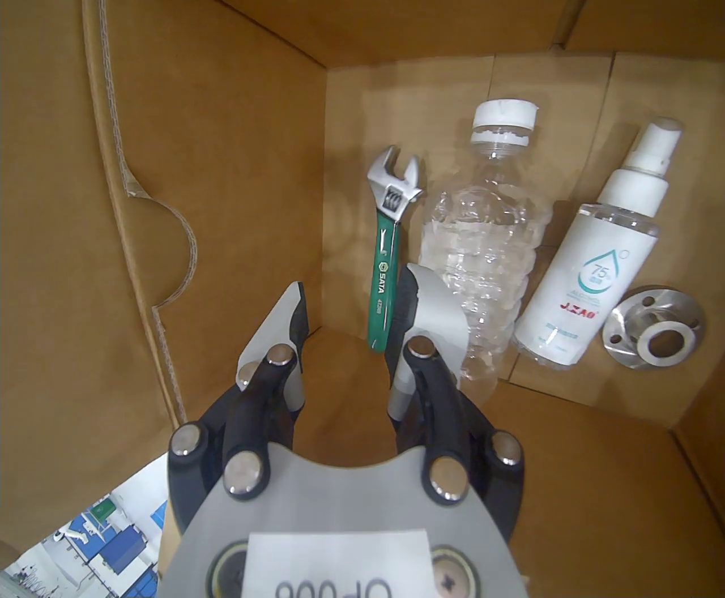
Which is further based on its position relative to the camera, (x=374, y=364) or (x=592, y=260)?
(x=374, y=364)

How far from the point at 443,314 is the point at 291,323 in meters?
0.05

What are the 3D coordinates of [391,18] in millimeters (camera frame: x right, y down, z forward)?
(19, -136, 128)

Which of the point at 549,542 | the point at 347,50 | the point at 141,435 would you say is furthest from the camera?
the point at 347,50

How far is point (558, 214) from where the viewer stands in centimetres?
16.0

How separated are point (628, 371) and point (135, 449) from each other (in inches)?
12.15

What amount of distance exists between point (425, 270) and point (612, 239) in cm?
10.1

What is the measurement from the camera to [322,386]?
8.00 inches

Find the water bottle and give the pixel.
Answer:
(481, 250)

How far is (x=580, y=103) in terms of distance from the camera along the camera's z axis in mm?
138

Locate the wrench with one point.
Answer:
[386,265]

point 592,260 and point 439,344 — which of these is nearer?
point 439,344

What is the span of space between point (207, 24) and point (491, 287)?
0.625ft

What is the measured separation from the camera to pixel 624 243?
122 millimetres

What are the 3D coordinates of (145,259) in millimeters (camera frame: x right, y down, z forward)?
(-96, -13, 123)

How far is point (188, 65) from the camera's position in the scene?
0.11 metres

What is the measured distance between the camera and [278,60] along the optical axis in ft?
0.51

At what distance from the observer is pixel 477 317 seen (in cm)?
15.5

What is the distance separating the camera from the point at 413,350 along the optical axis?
0.08m
